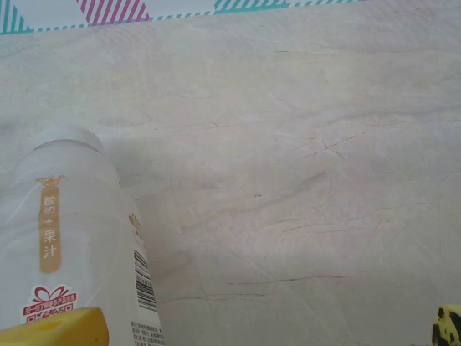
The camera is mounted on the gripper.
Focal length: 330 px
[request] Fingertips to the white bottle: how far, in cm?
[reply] 8.0
